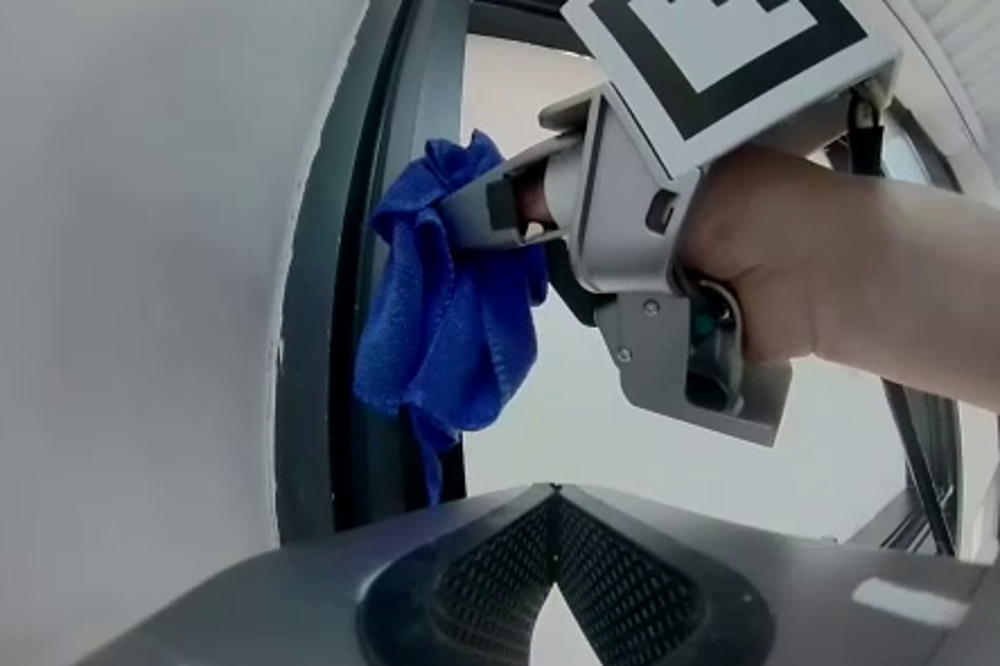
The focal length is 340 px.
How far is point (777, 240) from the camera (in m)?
0.10
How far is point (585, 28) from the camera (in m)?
0.09
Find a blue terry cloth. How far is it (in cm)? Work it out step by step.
Position in the image: (445, 348)
Edges: (372, 308), (532, 325)
Apparent size = sqrt((532 - 372)^2 + (325 - 308)^2) = 161 px
Actual size: about 7.3 cm
Depth = focal length * actual size / apparent size = 340 * 7.3 / 161 = 15.4 cm
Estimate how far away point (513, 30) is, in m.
0.36
